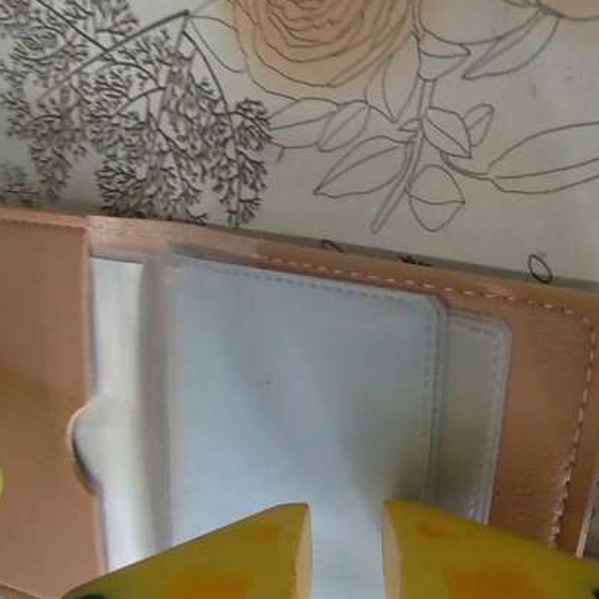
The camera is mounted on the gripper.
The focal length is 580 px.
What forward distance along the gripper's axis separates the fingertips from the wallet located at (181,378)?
26 mm
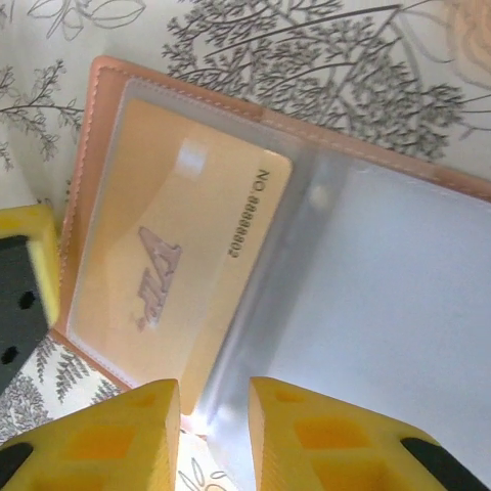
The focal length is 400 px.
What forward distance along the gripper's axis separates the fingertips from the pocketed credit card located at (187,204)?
48 mm
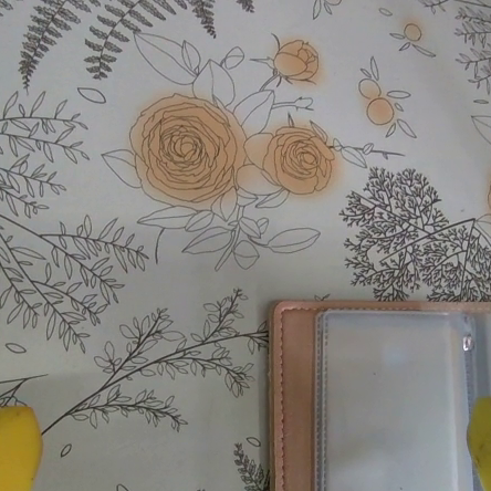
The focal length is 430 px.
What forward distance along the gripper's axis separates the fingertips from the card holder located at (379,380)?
54 mm
